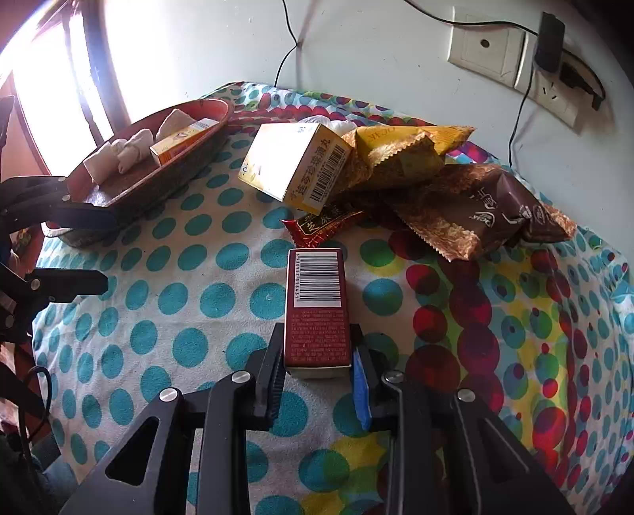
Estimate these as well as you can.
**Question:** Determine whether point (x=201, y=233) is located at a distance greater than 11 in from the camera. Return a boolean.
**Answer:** False

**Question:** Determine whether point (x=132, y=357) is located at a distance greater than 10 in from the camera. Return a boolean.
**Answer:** False

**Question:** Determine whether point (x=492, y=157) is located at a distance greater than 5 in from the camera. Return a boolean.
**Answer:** True

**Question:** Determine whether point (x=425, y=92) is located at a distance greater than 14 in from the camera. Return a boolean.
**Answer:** False

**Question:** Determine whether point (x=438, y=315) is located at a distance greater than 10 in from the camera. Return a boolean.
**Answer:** False

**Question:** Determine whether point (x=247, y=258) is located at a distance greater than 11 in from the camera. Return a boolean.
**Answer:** False

